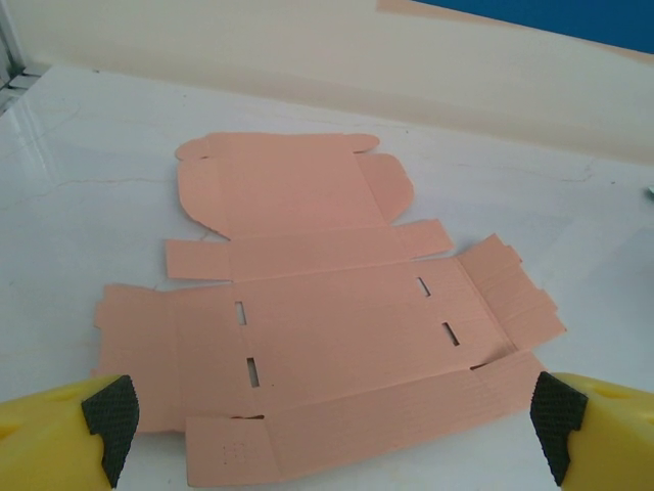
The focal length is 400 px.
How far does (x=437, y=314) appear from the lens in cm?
30.8

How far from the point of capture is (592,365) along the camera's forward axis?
11.96 inches

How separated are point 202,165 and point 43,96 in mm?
185

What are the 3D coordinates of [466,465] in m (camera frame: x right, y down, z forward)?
(0.082, 0.131, 0.236)

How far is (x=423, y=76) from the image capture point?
1.567 feet

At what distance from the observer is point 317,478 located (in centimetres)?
21.7

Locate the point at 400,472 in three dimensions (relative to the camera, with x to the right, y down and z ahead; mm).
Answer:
(41, 129, 227)

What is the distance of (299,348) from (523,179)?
34.8 centimetres

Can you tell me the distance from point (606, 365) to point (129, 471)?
1.093 ft

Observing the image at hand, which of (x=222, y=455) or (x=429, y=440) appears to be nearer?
(x=222, y=455)

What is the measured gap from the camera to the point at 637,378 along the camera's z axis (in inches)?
11.96

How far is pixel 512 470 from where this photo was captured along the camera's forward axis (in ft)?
0.787

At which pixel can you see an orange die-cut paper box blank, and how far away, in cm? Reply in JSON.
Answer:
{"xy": [327, 327], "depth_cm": 28.0}

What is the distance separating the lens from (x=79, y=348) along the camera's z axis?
237 millimetres

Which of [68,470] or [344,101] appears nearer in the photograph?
[68,470]

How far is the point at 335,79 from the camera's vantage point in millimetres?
477

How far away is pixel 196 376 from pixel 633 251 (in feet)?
1.437

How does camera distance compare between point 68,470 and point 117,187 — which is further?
point 117,187
